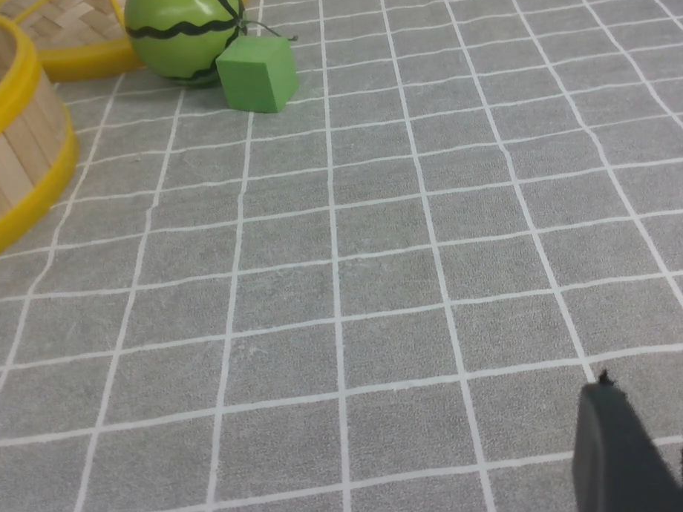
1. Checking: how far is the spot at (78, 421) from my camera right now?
About 0.275 m
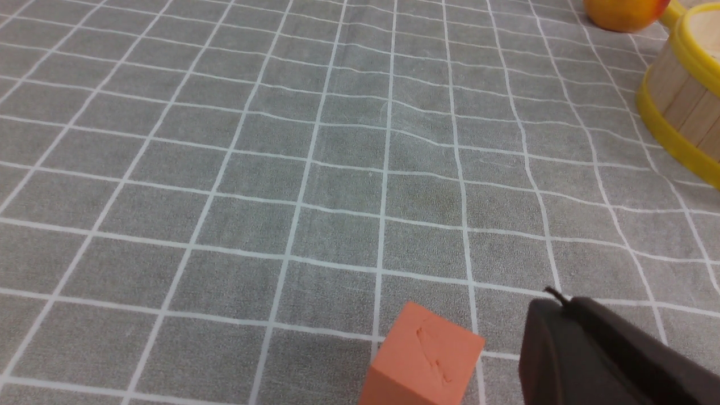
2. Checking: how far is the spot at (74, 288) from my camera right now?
About 0.234 m
